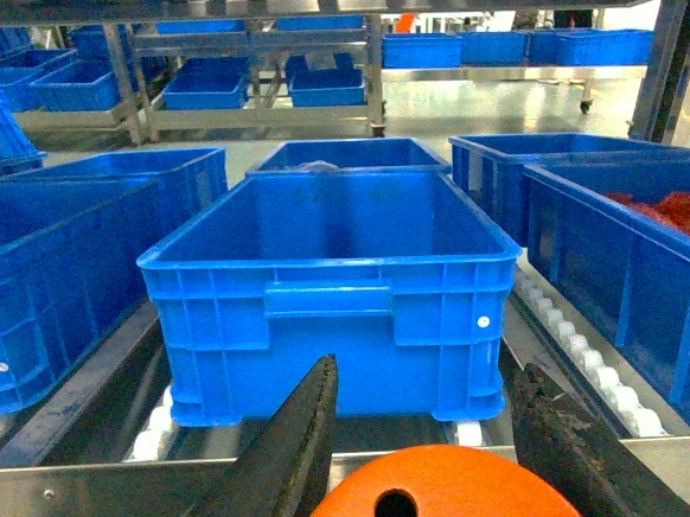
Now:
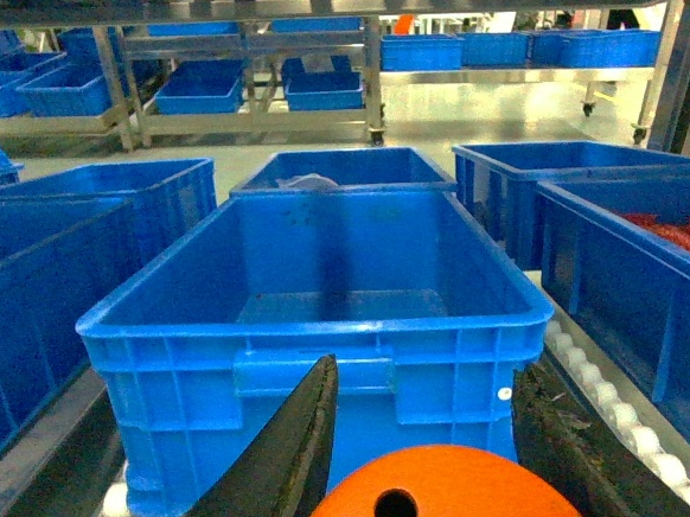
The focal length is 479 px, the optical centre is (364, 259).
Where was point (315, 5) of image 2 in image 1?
[322, 4]
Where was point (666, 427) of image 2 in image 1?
[625, 365]
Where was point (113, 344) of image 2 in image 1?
[166, 276]
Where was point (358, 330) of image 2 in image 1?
[364, 263]
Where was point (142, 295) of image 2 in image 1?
[183, 246]
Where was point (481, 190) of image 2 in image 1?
[476, 177]
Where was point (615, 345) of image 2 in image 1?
[588, 304]
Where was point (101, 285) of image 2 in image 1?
[132, 253]
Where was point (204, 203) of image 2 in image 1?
[217, 187]
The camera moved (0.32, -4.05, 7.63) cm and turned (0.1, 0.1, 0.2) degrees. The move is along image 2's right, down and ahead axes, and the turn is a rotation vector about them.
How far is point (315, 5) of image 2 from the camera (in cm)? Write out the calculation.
Match in image 1: (322, 4)
Lens distortion: small
With the camera's turn undone = (322, 4) rotated by (-0.1, -0.1, -0.2) degrees = (320, 5)
Shift in x = 320 - 315 = 5 px, too small to triangulate
Depth ~ 96.3 cm
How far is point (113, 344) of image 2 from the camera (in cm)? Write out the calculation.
Match in image 1: (166, 276)
Lens distortion: small
With the camera's turn undone = (166, 276) rotated by (-0.1, -0.1, -0.2) degrees = (165, 278)
Shift in y = 278 - 344 = -66 px
Pixels from centre = 278 - 259 = 19 px
Depth = (focal length * move down - pixels from centre * move ahead) / shift = (479 * (-4.05) - 19 * 7.63) / (-66) = (-1939.95 - 144.97) / (-66) = -2084.92 / (-66) = 31.6 cm
